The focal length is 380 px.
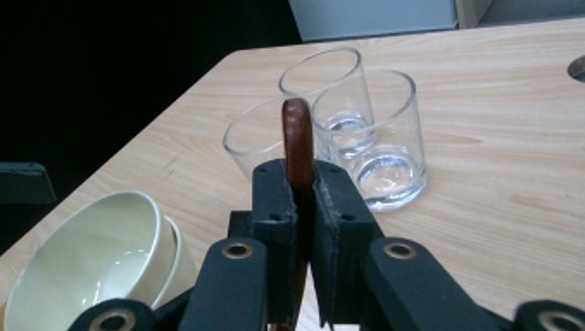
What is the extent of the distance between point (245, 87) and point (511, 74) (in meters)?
0.345

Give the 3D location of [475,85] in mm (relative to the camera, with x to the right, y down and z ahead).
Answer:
(170, -75, 364)

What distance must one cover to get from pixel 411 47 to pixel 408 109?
0.256 meters

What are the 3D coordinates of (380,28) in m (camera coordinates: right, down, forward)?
(0.383, -0.602, 1.676)

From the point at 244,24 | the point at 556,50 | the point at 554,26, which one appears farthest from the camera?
the point at 244,24

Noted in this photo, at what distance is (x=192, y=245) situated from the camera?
346 mm

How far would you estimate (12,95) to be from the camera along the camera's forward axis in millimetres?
1092

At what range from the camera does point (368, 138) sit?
24.4 cm

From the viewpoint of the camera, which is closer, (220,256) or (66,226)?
(220,256)

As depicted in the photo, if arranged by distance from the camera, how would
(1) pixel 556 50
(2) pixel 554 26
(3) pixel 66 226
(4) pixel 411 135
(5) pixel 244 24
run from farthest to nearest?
(5) pixel 244 24
(2) pixel 554 26
(1) pixel 556 50
(3) pixel 66 226
(4) pixel 411 135

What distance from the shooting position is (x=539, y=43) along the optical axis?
14.69 inches

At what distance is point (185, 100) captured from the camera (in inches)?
24.41

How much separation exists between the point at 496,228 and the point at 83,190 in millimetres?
511

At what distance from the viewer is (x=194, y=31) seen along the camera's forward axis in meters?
1.559

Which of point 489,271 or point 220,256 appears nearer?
point 220,256

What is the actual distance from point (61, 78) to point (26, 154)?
10.77 inches

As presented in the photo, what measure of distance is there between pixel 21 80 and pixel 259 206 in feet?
4.437

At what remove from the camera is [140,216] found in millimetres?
278

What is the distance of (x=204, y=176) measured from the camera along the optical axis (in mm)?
425

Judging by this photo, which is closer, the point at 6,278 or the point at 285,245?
the point at 285,245

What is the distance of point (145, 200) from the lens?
0.864 ft

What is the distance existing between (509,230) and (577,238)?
0.033 meters

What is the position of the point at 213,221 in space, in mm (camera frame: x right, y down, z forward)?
(-78, 55, 361)
